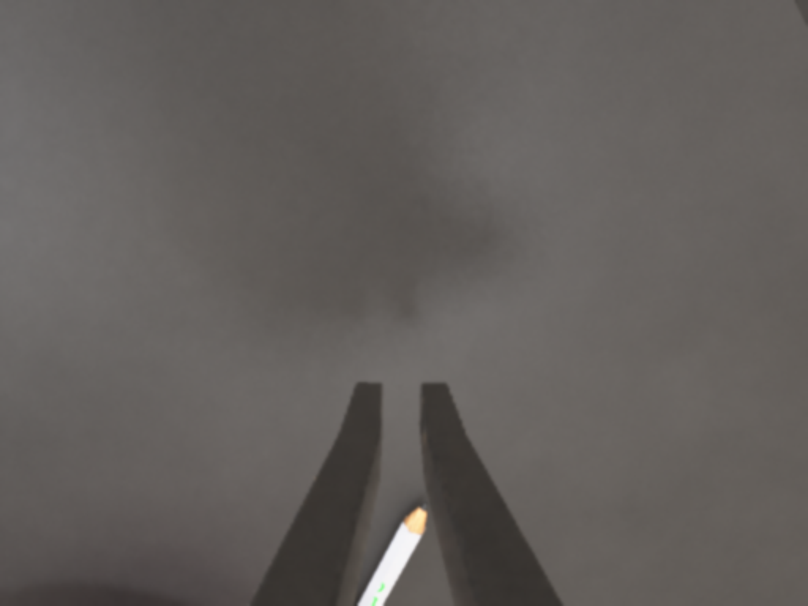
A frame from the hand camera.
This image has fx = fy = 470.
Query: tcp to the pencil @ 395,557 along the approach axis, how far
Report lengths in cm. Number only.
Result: 4.3
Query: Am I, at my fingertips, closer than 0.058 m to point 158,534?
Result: No.
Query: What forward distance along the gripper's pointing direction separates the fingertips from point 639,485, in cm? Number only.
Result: 5.6
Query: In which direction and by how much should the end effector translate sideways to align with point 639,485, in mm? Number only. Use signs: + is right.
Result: 101
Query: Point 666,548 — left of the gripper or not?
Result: No.
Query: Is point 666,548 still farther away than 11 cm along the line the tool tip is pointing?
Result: No.
